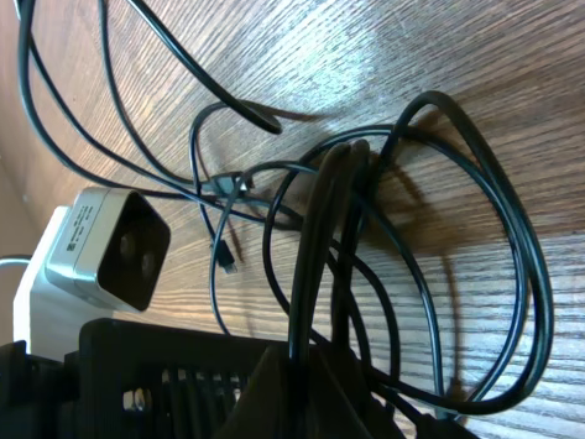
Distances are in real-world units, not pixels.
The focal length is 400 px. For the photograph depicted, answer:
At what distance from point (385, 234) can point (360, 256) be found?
20 mm

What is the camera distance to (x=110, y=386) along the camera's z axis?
0.11 meters

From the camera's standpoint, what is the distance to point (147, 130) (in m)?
0.28

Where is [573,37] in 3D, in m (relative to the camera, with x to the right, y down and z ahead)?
(0.068, -0.044, 0.096)

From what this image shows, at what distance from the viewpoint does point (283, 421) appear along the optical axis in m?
0.07

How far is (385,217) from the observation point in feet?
0.51

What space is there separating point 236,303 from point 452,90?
0.684 feet

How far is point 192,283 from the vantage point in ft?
1.07

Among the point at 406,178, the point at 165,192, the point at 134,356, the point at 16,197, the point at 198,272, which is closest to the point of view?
the point at 134,356

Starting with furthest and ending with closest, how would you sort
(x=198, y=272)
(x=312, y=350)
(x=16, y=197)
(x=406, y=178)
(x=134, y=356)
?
(x=16, y=197) > (x=198, y=272) > (x=406, y=178) > (x=134, y=356) > (x=312, y=350)

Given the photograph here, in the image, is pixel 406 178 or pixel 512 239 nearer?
pixel 512 239

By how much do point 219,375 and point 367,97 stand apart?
0.10m

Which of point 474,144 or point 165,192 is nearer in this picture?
point 474,144

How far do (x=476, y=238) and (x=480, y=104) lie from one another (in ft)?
0.15

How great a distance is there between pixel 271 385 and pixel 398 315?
116 mm

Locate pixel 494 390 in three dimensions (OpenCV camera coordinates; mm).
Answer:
(78, 66, 154)

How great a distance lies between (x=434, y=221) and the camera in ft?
0.47

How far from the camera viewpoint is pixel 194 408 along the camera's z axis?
117mm

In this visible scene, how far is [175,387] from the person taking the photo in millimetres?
116

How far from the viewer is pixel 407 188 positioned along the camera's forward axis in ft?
0.48

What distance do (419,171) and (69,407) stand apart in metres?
0.13

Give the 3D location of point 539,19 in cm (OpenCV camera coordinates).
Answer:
(6.2, -5.0, 9.9)

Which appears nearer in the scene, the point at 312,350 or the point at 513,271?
the point at 312,350
